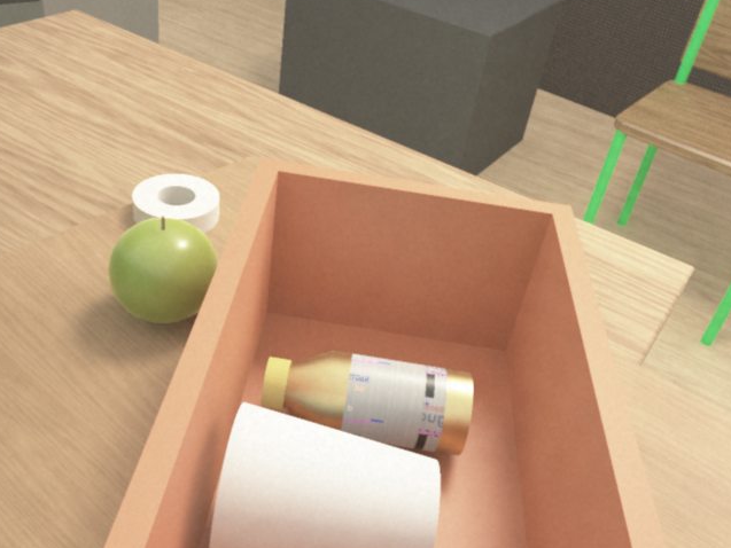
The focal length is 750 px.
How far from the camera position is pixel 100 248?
576 mm

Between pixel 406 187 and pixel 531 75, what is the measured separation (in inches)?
84.99

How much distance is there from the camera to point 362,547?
335mm

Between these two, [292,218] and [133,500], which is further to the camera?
[292,218]

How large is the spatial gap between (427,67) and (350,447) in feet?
6.447

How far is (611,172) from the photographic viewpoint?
6.168 ft

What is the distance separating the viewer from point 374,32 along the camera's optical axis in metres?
2.232

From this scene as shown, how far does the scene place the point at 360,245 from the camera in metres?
0.498

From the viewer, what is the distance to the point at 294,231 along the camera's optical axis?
49.5 centimetres

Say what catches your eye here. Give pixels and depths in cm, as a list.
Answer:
- bottle (375,399): 42.7 cm
- cup (320,495): 33.4 cm

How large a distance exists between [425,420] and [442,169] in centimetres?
38.5

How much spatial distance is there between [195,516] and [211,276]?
0.186m

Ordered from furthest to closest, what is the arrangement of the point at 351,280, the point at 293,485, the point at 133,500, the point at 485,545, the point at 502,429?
1. the point at 351,280
2. the point at 502,429
3. the point at 485,545
4. the point at 293,485
5. the point at 133,500

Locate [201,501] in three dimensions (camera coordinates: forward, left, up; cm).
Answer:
(36.6, 8.1, -11.2)

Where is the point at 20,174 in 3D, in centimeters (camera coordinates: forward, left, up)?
(64.6, 30.3, 8.7)

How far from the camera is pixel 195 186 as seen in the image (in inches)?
24.87

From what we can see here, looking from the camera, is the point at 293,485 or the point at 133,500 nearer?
the point at 133,500

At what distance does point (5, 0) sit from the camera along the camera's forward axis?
26.68 inches
